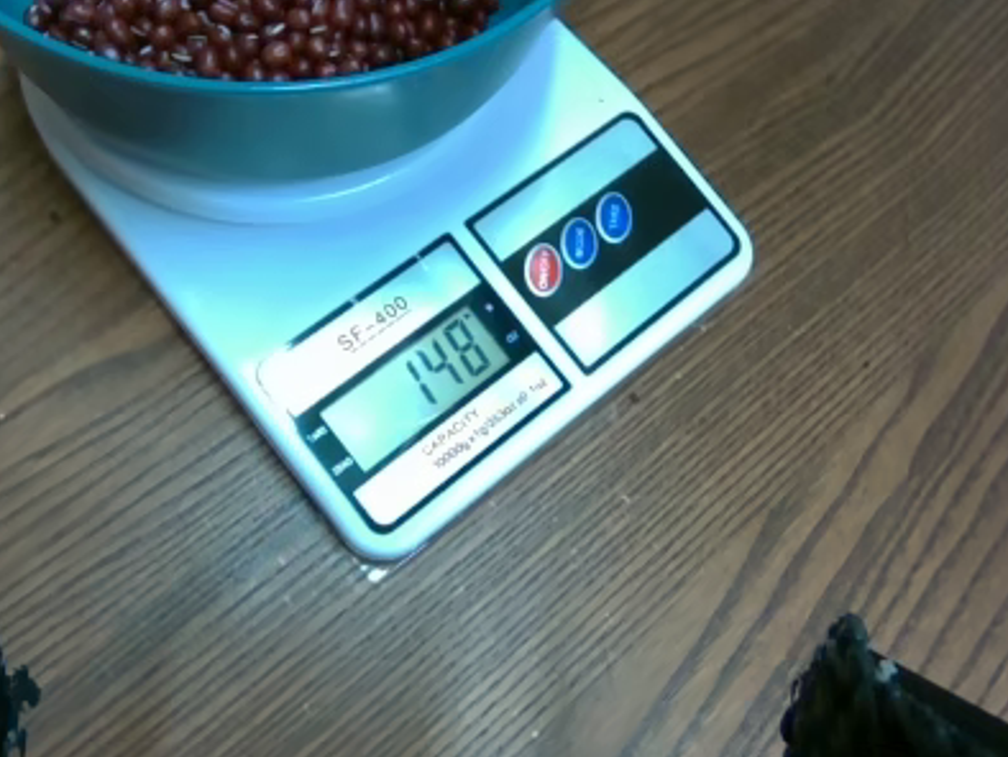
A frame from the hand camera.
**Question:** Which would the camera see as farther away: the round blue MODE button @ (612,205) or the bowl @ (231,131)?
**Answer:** the round blue MODE button

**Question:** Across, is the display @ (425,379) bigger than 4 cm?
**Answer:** nope

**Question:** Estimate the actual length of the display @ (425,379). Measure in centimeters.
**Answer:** 5.0 cm

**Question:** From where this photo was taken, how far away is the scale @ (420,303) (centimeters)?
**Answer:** 22.9 cm

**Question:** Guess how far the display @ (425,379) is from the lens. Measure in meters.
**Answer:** 0.224 m

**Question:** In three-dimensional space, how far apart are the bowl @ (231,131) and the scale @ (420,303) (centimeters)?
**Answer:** 7.7 cm

